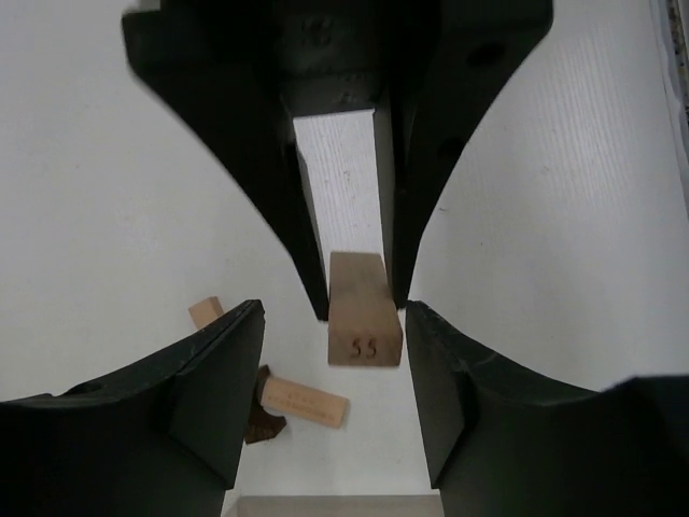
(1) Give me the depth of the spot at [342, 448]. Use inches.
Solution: 14.9
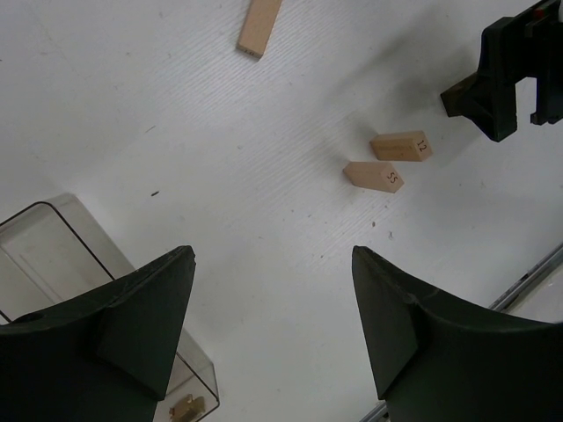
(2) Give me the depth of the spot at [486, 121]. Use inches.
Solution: 12.8
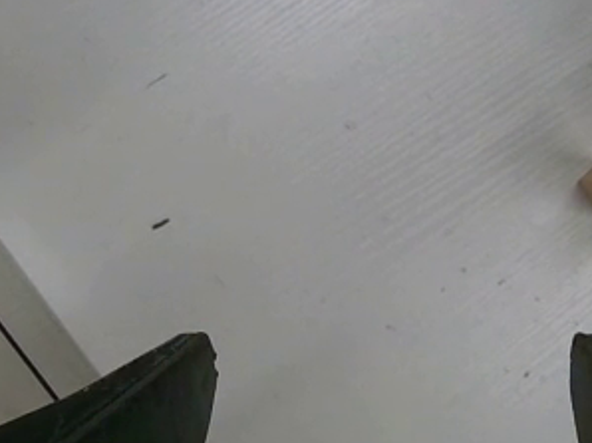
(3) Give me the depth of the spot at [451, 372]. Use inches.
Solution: 14.2
